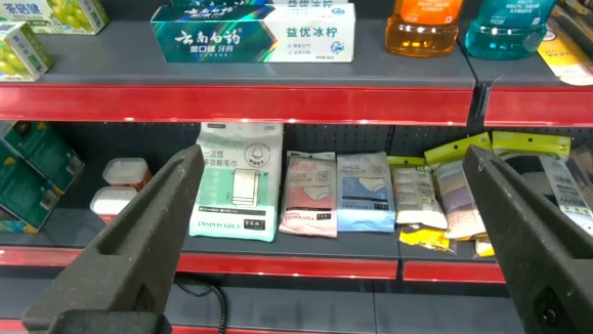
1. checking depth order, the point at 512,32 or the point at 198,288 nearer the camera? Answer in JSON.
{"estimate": "point at 512,32"}
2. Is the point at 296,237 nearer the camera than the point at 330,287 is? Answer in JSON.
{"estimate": true}
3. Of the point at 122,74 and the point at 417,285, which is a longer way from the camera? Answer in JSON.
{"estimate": "point at 417,285"}
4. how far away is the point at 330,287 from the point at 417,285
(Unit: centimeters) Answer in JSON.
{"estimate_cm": 26.7}
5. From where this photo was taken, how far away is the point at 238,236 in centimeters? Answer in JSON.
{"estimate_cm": 69.4}
